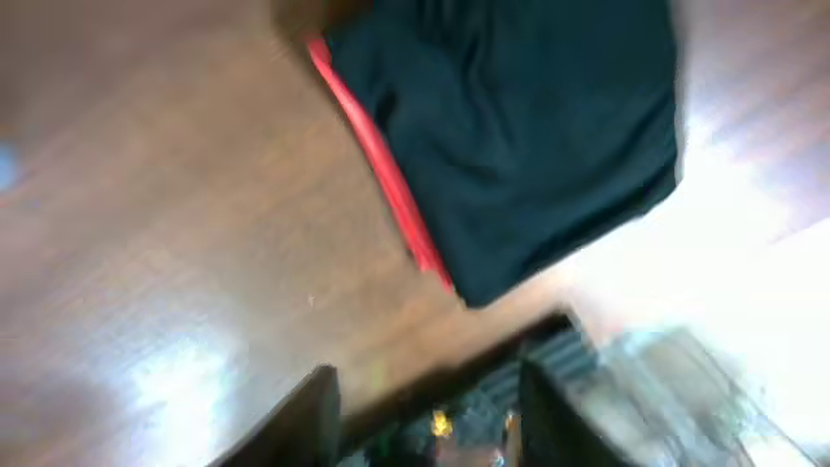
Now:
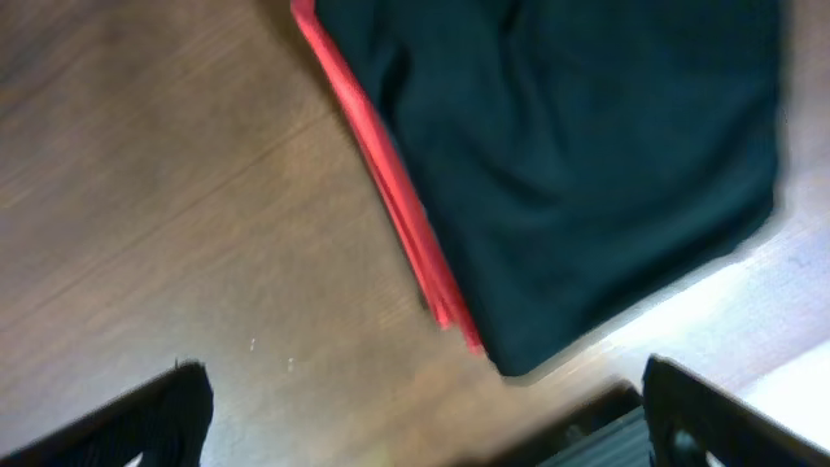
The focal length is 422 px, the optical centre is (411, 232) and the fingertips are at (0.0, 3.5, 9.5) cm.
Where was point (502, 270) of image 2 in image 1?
[466, 236]
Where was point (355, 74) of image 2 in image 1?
[360, 102]
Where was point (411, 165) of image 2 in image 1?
[398, 162]
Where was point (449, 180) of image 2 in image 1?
[427, 174]
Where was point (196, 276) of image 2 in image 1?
[238, 238]
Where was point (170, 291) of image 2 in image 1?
[219, 249]
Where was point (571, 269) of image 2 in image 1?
[515, 231]
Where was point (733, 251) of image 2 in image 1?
[640, 214]
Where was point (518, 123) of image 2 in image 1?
[477, 131]
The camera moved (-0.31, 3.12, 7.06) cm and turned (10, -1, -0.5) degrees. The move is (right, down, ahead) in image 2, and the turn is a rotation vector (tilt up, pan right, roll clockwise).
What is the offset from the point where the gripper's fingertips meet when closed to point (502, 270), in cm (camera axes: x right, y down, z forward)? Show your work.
In image 1: (466, 236)
Lens distortion: small
Without the rotation = (466, 236) rotated by (-10, 1, 0.5) degrees = (474, 311)
Parallax in y = 311 − 270 = 41 px
Pixels from centre = 311 − 232 = 79 px
Depth = (focal length × move down − pixels from centre × move ahead) ÷ parallax = (422 × 3.12 − 79 × 7.06) ÷ 41 = (1316.64 − 557.74) ÷ 41 = 758.9 ÷ 41 = 18.5 cm
Right of the camera = (x − centre x) × depth ÷ focal length = (502 − 411) × 18.5 ÷ 422 = 4.0 cm
Down from the camera = (y − centre y) × depth ÷ focal length = (270 − 232) × 18.5 ÷ 422 = 1.7 cm
From the fingertips = (right, down, depth) − fingertips = (4.0, 1.7, 18.5) − (0.0, 3.5, 9.5) = (4.0, -1.8, 9.0) cm
Between the fingers? no
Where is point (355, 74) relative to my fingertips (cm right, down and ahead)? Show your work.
In image 1: (360, 102)
Lens distortion: small
Without the rotation = (360, 102) rotated by (-10, 1, 0.5) degrees = (370, 179)
Parallax in y = 179 − 74 = 105 px
Pixels from centre = 179 − 232 = -53 px
Depth = (focal length × move down − pixels from centre × move ahead) ÷ parallax = (422 × 3.12 − (-53) × 7.06) ÷ 105 = (1316.64 − (-374.18)) ÷ 105 = 1690.82 ÷ 105 = 16.1 cm
Right of the camera = (x − centre x) × depth ÷ focal length = (355 − 411) × 16.1 ÷ 422 = -2.1 cm
Down from the camera = (y − centre y) × depth ÷ focal length = (74 − 232) × 16.1 ÷ 422 = -6.0 cm
From the fingertips = (right, down, depth) − fingertips = (-2.1, -6.0, 16.1) − (0.0, 3.5, 9.5) = (-2.1, -9.5, 6.6) cm
Between the fingers? no
